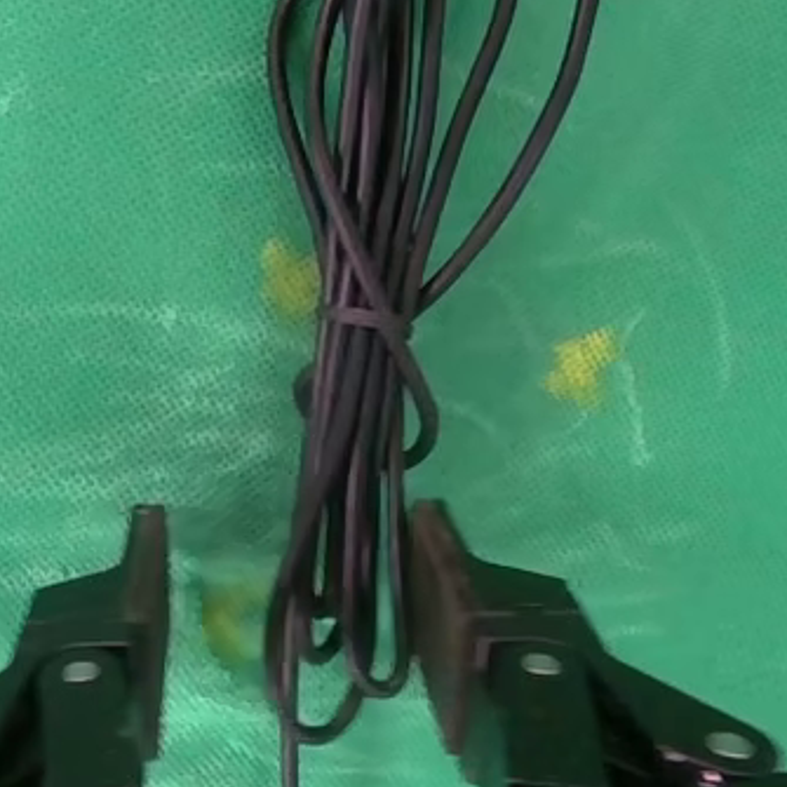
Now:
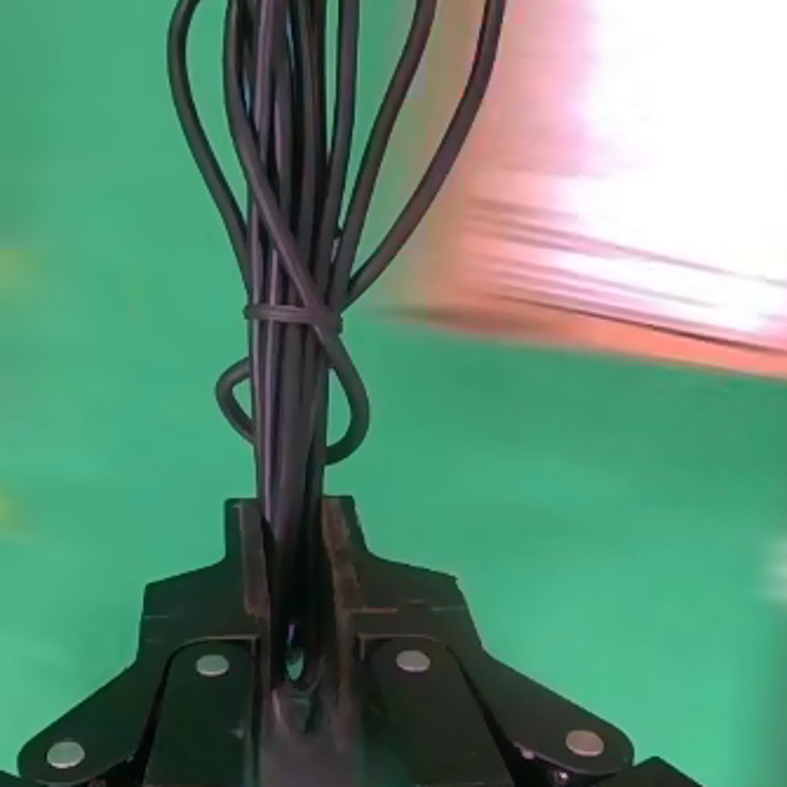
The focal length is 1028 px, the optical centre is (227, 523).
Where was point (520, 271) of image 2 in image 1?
out of view
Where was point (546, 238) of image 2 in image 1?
out of view
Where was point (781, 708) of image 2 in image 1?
out of view
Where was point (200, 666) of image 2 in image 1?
on the gripper
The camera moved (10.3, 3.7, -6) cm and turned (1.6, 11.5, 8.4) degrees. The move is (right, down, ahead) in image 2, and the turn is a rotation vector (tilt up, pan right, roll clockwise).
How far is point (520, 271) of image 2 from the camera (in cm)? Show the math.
Match in image 1: out of view, so can't triangulate
Estimated depth ≈ 33.5 cm
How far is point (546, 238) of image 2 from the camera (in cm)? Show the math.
Match in image 1: out of view, so can't triangulate
Estimated depth ≈ 33.6 cm
